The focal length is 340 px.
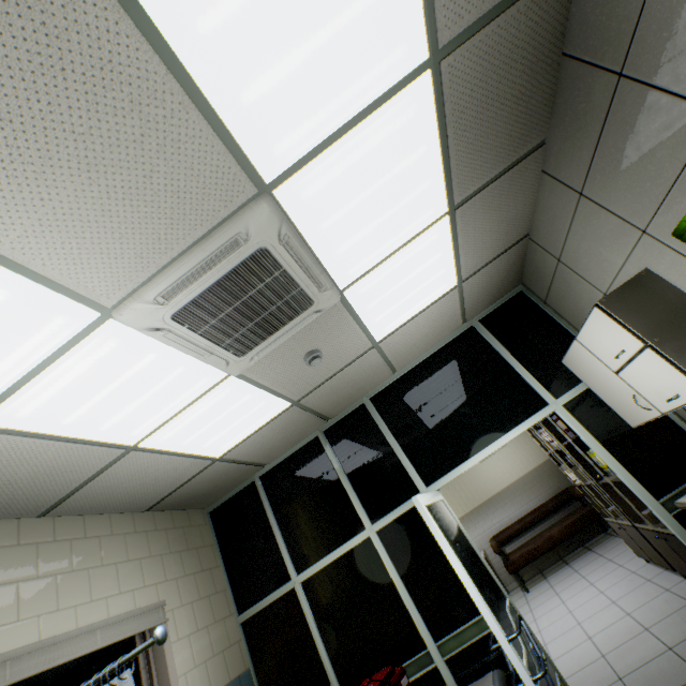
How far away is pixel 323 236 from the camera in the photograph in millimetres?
2059

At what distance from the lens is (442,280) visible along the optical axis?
3.11 m

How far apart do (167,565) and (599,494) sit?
583 centimetres

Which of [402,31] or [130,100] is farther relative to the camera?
[402,31]

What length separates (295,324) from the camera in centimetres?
243

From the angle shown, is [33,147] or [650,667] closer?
[33,147]

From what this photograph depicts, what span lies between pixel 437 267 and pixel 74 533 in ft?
12.6

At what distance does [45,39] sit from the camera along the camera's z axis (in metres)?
1.00

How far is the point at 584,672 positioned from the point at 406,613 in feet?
6.16

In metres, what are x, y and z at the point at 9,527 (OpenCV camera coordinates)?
(-2.48, 1.38, 2.55)

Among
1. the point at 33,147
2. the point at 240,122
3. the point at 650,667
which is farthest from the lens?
the point at 650,667

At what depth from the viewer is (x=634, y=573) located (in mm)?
4582

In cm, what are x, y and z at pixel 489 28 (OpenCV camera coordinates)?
(69, -149, 163)

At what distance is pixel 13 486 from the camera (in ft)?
7.64

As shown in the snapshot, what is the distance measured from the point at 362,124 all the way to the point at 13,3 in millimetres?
1244

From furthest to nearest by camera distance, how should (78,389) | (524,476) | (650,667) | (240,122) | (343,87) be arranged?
1. (524,476)
2. (650,667)
3. (78,389)
4. (343,87)
5. (240,122)

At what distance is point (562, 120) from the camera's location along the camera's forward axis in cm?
220

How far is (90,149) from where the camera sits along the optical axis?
48.7 inches

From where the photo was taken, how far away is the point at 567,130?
7.27ft

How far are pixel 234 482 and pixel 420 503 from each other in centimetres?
250

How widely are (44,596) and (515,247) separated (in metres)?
4.80

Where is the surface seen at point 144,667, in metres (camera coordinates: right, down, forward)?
(-1.67, 2.73, 2.88)

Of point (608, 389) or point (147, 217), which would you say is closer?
point (147, 217)
